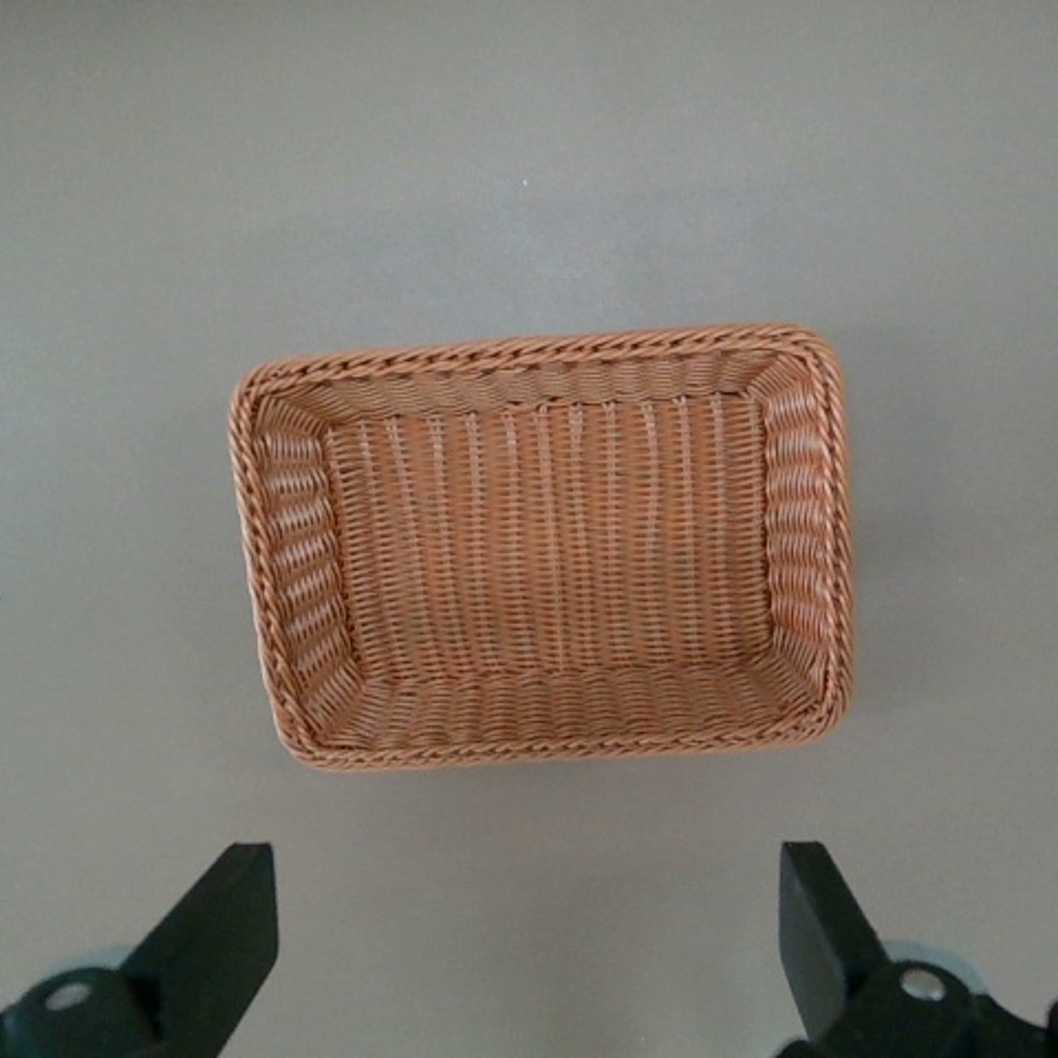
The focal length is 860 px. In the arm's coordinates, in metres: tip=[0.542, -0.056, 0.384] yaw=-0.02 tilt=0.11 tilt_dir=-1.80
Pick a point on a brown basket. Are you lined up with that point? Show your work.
Brown basket: pixel (534, 349)
Where the gripper would land: (581, 518)
Error right in the picture ≈ -0.023 m
Error up in the picture ≈ 0.104 m
Picture right, in the arm's axes = (cos(yaw), sin(yaw)) = (cos(-0.02), sin(-0.02)) = (1.000, -0.020)
Picture up, in the arm's axes = (-sin(yaw), cos(yaw)) = (0.020, 1.000)
Move = error right · picture right + error up · picture up = -0.023 · (1.000, -0.020) + 0.104 · (0.020, 1.000) = (-0.021, 0.104) m
Target = tip + move = (0.542, -0.056) + (-0.021, 0.104) = (0.521, 0.048) m
Length of the move = √((-0.021)² + 0.104²) = 0.106 m
Lined up (within 0.02 m)? 0.106 ≥ 0.02, so no
